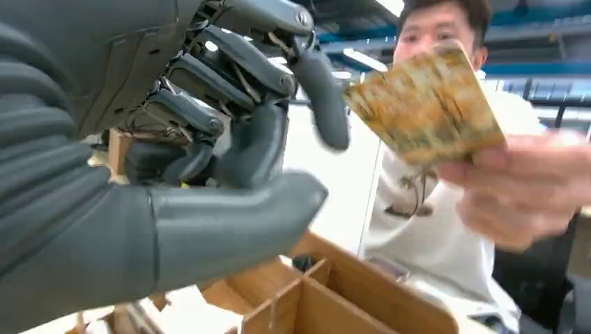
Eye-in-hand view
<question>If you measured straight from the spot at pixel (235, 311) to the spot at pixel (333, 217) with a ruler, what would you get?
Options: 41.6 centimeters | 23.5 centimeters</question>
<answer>23.5 centimeters</answer>
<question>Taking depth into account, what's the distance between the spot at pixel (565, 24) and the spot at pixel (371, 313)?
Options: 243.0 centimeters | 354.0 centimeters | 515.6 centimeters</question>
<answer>354.0 centimeters</answer>
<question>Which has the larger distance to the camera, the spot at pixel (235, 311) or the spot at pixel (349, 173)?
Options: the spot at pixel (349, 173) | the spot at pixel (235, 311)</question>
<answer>the spot at pixel (349, 173)</answer>
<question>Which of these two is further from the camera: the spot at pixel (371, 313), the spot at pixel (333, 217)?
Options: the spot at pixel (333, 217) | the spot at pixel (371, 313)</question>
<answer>the spot at pixel (333, 217)</answer>
